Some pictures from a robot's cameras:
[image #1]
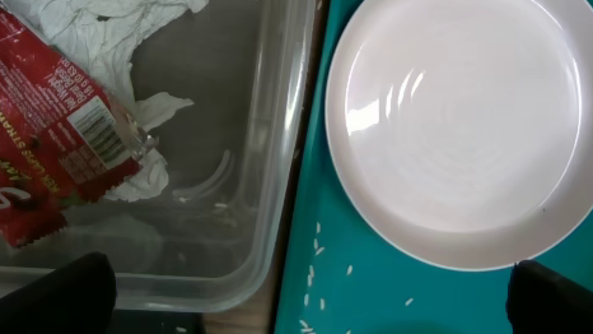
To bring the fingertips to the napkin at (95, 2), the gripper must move 10.1 centimeters to the left, 4.2 centimeters up and 12.8 centimeters forward.
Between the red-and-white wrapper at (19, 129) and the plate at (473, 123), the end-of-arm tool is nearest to the red-and-white wrapper.
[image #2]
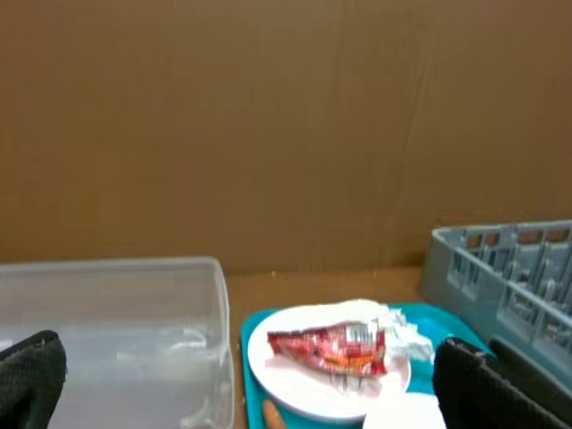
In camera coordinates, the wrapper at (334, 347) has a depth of 43.9 centimeters.
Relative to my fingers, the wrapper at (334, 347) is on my right.
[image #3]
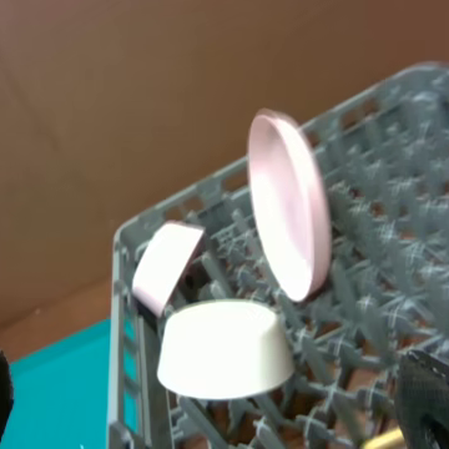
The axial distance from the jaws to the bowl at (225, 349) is 17.7 centimeters.
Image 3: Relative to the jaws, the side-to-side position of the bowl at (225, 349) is 1.7 centimeters to the right.
